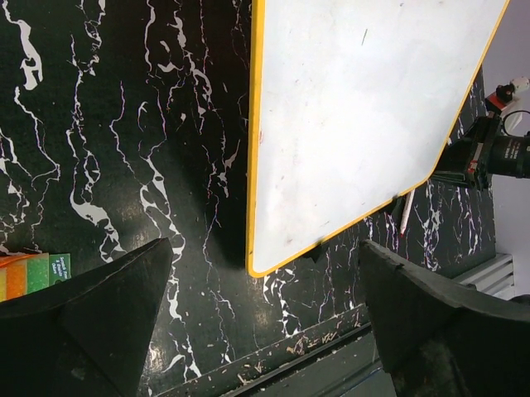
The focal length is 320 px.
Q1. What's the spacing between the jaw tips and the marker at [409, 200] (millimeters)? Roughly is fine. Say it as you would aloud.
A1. four hundred thirty-five millimetres

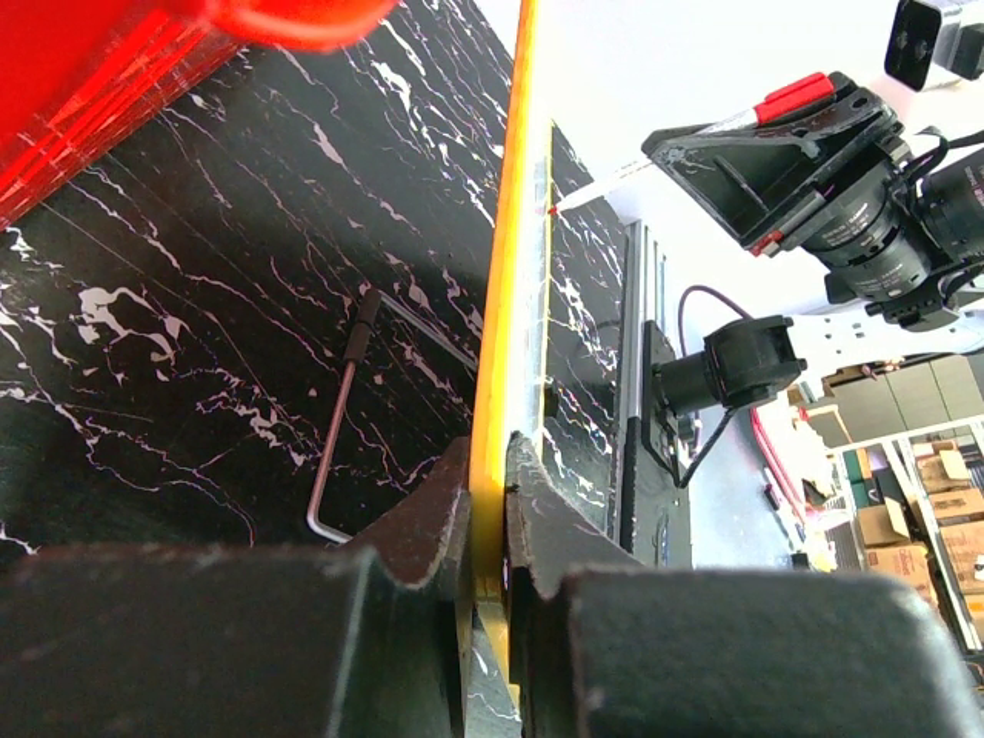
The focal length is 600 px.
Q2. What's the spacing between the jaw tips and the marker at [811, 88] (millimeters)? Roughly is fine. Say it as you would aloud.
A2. three hundred eight millimetres

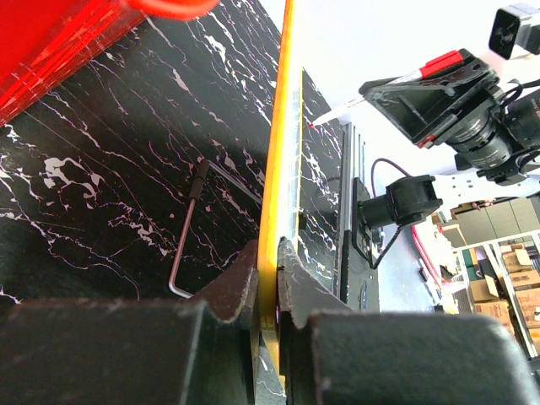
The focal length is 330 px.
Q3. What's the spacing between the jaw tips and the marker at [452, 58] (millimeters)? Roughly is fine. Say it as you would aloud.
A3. three hundred twelve millimetres

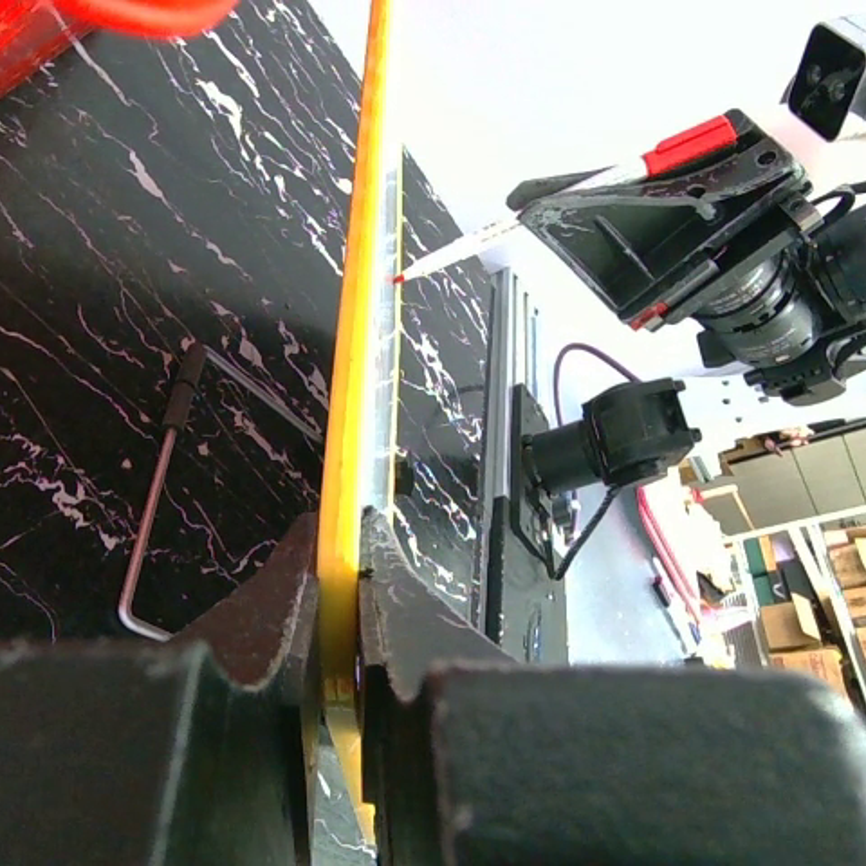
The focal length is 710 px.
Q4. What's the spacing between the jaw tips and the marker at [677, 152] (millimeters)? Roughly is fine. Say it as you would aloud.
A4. two hundred seventy-five millimetres

